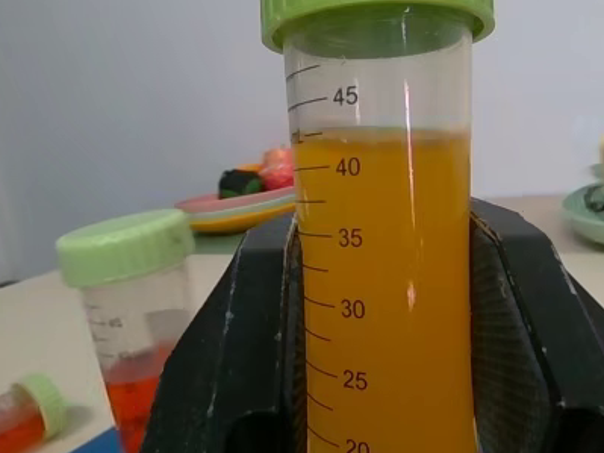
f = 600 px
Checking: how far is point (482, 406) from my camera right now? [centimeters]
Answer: Around 8.1 cm.
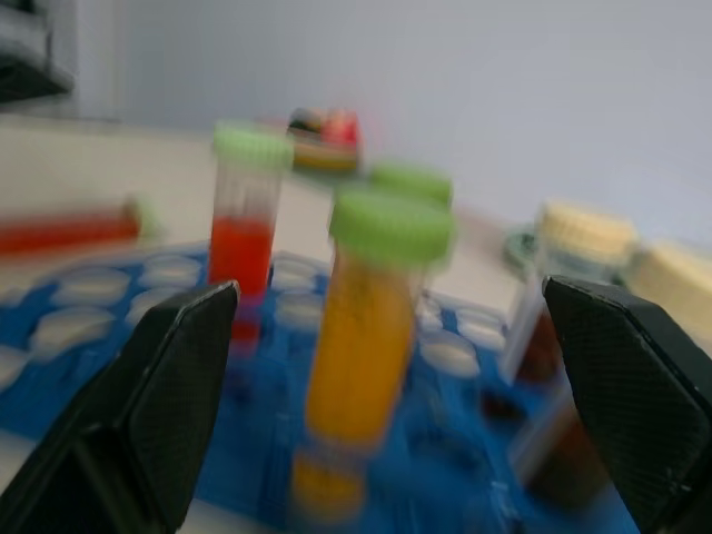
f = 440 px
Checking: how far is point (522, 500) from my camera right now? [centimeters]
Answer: Around 13.6 cm.
